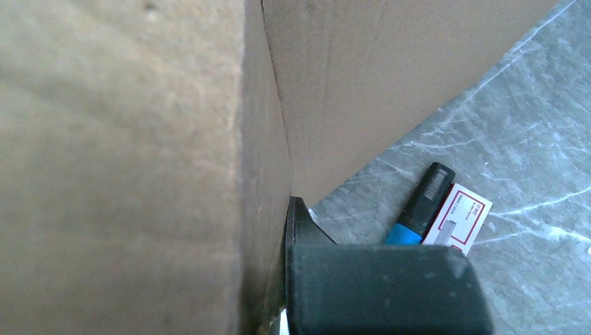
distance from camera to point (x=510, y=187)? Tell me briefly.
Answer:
About 29.3 centimeters.
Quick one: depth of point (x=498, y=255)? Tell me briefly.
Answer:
It's roughly 27.7 centimeters from the lens.
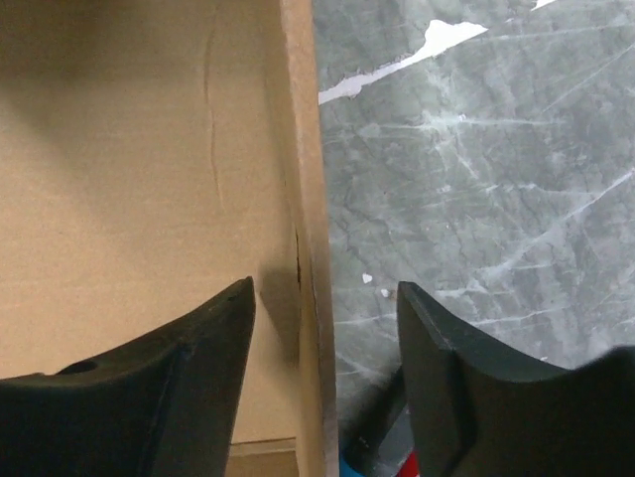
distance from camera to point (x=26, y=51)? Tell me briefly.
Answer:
About 13.3 centimeters.
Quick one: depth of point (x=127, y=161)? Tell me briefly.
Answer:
It's roughly 14.7 centimeters from the lens.
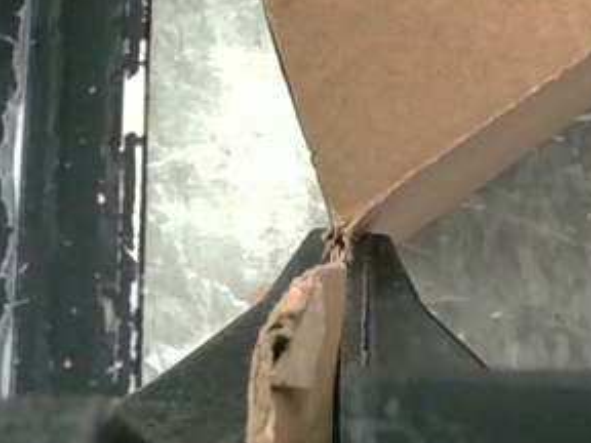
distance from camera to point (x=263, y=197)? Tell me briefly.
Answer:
About 41.7 centimeters.
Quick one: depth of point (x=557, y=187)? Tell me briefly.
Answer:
It's roughly 38.0 centimeters from the lens.
